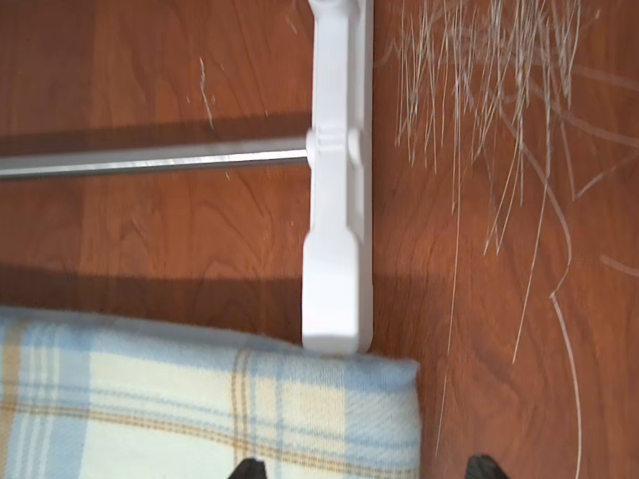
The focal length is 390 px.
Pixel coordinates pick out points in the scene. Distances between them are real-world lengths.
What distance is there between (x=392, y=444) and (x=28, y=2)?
44.6cm

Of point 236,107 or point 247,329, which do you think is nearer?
point 247,329

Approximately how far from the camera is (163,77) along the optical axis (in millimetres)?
324

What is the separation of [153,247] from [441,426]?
0.762 ft

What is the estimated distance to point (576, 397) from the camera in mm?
203

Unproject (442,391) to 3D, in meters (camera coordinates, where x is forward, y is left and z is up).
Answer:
(0.227, -0.076, -0.088)

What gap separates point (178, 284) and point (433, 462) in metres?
0.206

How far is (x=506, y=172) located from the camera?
234 millimetres

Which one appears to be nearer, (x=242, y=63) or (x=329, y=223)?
(x=329, y=223)

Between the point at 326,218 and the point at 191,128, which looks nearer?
the point at 326,218

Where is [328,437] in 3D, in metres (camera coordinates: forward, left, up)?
(0.195, -0.005, -0.095)

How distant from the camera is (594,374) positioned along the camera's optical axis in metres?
0.202

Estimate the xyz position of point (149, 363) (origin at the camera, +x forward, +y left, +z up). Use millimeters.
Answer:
(238, 97, -68)

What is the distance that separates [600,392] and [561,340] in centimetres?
3.4

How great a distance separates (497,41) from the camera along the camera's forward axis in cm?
24.8

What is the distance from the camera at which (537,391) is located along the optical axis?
210 millimetres

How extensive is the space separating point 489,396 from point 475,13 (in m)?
0.233

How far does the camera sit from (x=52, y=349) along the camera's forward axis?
26.3 cm

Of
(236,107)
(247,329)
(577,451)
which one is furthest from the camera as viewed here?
(236,107)

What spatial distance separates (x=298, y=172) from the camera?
27.8cm

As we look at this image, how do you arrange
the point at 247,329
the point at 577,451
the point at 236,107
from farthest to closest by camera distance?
the point at 236,107
the point at 247,329
the point at 577,451

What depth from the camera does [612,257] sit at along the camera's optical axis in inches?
8.20

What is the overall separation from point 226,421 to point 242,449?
0.056 feet
